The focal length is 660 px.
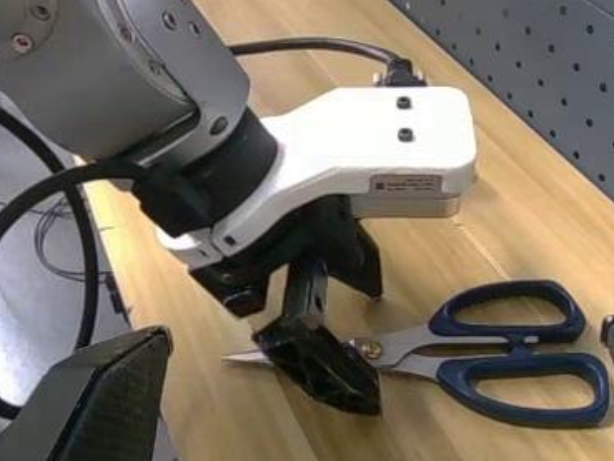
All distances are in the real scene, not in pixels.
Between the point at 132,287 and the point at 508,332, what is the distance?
189 mm

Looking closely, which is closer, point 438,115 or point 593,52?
point 438,115

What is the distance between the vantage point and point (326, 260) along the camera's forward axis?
0.261 meters

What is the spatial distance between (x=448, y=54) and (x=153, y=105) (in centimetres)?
34.6

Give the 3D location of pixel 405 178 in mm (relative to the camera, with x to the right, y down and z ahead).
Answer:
(33, -17, 223)

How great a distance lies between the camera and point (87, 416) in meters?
0.074

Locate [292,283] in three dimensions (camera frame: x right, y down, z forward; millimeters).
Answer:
(-6, 21, 251)

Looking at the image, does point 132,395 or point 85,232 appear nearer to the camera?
point 132,395

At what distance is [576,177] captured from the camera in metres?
0.401

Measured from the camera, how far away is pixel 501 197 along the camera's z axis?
387mm

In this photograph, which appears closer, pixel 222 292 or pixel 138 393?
pixel 138 393

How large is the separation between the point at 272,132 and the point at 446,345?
0.135m

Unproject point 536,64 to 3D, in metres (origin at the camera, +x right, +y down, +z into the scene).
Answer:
(0.144, -0.104, 0.418)

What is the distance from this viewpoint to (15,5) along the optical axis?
174mm

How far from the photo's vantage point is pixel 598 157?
15.32 inches

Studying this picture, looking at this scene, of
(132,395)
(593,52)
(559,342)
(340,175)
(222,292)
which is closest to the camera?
(132,395)

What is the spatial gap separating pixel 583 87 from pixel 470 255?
0.125 m

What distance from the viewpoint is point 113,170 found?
21.1 cm

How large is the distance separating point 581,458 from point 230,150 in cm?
19.6

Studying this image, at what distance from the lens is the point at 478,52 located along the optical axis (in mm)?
468

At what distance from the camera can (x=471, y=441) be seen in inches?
10.95

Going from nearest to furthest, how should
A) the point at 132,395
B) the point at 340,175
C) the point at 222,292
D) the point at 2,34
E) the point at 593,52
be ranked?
the point at 132,395 < the point at 2,34 < the point at 340,175 < the point at 222,292 < the point at 593,52

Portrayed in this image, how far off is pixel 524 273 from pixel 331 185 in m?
0.164
